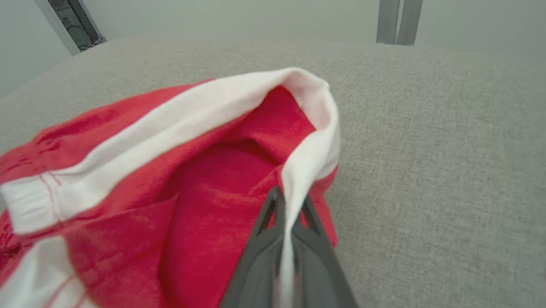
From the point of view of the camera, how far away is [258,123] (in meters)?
0.127

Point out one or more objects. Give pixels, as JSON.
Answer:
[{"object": "red garment", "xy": [144, 195]}]

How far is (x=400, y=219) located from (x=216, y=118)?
0.103 m

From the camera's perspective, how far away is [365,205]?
0.146 metres

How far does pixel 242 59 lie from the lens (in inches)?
12.11

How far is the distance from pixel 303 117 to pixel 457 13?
53.7 centimetres

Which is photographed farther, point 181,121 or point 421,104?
point 421,104

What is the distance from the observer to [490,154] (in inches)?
6.23

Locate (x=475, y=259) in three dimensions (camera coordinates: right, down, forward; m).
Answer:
(0.091, 0.047, 0.117)

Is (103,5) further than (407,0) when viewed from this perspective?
Yes

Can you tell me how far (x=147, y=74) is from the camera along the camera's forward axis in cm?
31.9

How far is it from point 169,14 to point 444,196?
0.875m

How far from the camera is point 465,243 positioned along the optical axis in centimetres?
12.3

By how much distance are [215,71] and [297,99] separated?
19.4 centimetres

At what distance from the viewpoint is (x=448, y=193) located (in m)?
0.143

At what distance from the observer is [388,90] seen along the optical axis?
0.220m

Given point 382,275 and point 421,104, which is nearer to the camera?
point 382,275

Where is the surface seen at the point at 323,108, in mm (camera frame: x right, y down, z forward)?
(22, -19, 121)
